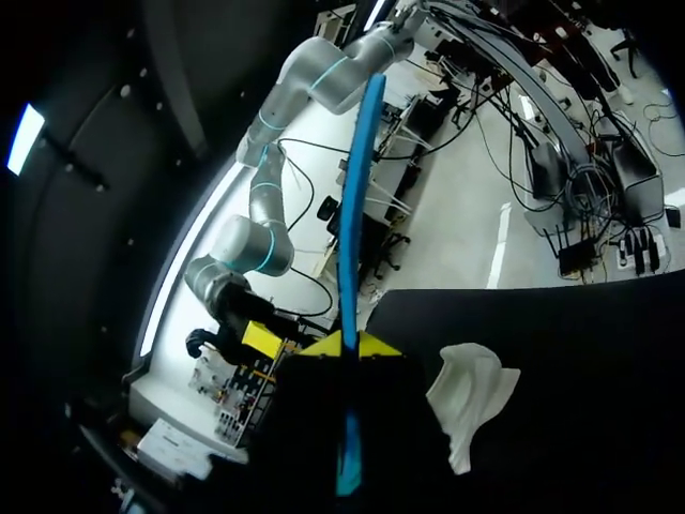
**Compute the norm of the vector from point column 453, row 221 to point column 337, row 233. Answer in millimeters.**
1219 mm

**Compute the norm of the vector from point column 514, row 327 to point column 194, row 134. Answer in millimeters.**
3402 mm

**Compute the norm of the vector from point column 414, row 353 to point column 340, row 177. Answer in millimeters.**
3560 mm

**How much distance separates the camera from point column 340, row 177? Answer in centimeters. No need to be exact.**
The camera is 367 cm from point column 340, row 177.

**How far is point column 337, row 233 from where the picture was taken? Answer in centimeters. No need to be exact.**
Looks like 244 cm.

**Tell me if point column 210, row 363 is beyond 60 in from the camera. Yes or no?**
yes

